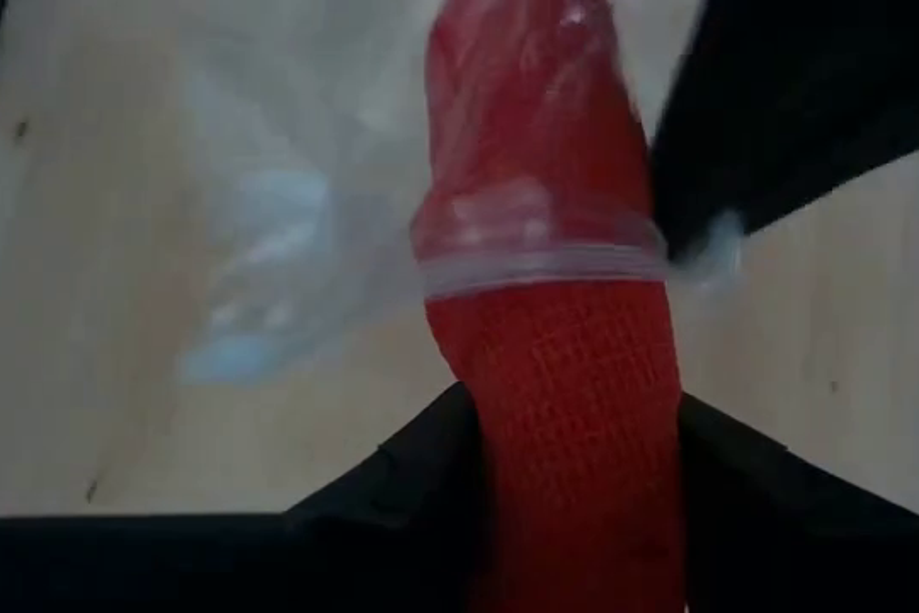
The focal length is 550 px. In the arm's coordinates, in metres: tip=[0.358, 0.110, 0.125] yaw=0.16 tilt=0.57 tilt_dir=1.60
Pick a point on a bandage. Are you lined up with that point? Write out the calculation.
Bandage: at (547, 375)
Where the gripper would land: (563, 401)
Offset right in the image ≈ -0.007 m
Offset up in the image ≈ 0.003 m
Image right, in the arm's axes = (cos(yaw), sin(yaw)) = (cos(0.16), sin(0.16)) = (0.987, 0.159)
Image up, in the arm's axes = (-sin(yaw), cos(yaw)) = (-0.159, 0.987)
Move = offset right × image right + offset up × image up = -0.007 × (0.987, 0.159) + 0.003 × (-0.159, 0.987) = (-0.007, 0.002) m
New position = tip + move = (0.358, 0.110) + (-0.007, 0.002) = (0.351, 0.112) m
Distance to move = √((-0.007)² + 0.002²) = 0.007 m
Lined up (within 0.02 m)? 0.007 < 0.02, so yes
